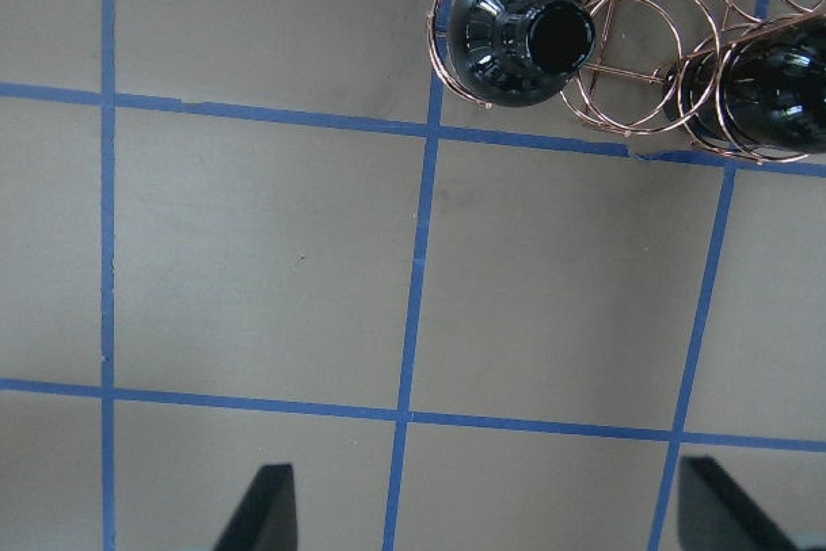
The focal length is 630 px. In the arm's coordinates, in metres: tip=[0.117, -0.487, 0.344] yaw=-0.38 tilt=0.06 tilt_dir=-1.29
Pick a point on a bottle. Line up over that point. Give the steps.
Bottle: at (521, 34)
Spot straight below the gripper: (436, 247)
Error right in the picture ≈ 0.026 m
Error up in the picture ≈ 0.121 m
Picture right, in the arm's axes = (cos(yaw), sin(yaw)) = (cos(-0.38), sin(-0.38)) = (0.929, -0.371)
Picture up, in the arm's axes = (-sin(yaw), cos(yaw)) = (0.371, 0.929)
Move = error right * picture right + error up * picture up = 0.026 * (0.929, -0.371) + 0.121 * (0.371, 0.929) = (0.069, 0.103) m
Goal = tip + move = (0.117, -0.487) + (0.069, 0.103) = (0.186, -0.384) m
Distance to move = sqrt(0.069^2 + 0.103^2) = 0.124 m
Lined up before the move (within 0.02 m)? 0.124 >= 0.02, so no
